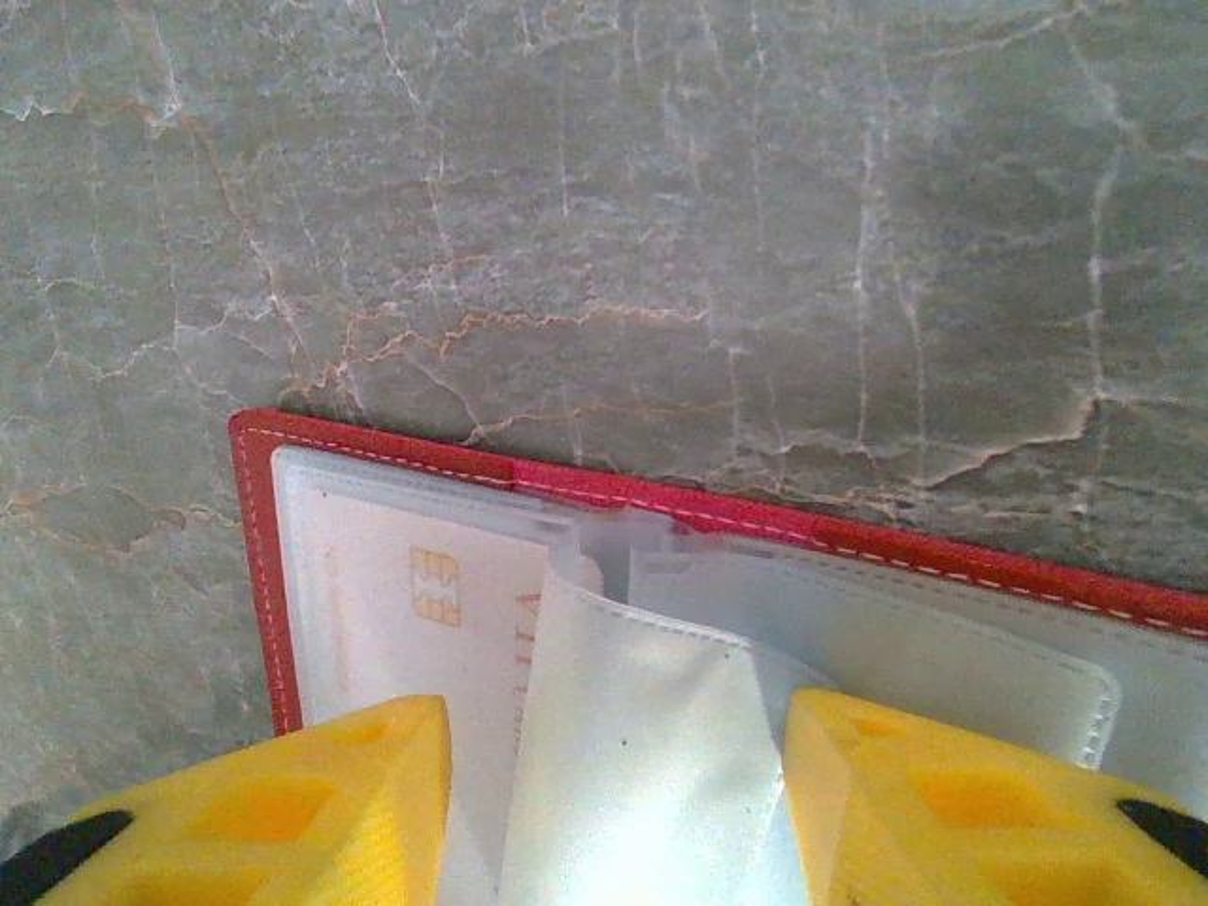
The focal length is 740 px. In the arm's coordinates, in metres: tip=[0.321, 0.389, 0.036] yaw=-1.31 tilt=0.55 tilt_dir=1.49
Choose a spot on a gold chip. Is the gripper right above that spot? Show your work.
Gold chip: at (435, 586)
Where the gripper would land: (630, 706)
Error right in the image: about -0.038 m
Error up in the image: about 0.006 m
Image right, in the arm's axes = (cos(yaw), sin(yaw)) = (cos(-1.31), sin(-1.31)) = (0.258, -0.966)
Image up, in the arm's axes = (-sin(yaw), cos(yaw)) = (0.966, 0.258)
Move = error right * image right + error up * image up = -0.038 * (0.258, -0.966) + 0.006 * (0.966, 0.258) = (-0.004, 0.038) m
Target = tip + move = (0.321, 0.389) + (-0.004, 0.038) = (0.317, 0.427) m
Length of the move = sqrt((-0.004)^2 + 0.038^2) = 0.038 m
Lined up (within 0.02 m)? 0.038 >= 0.02, so no
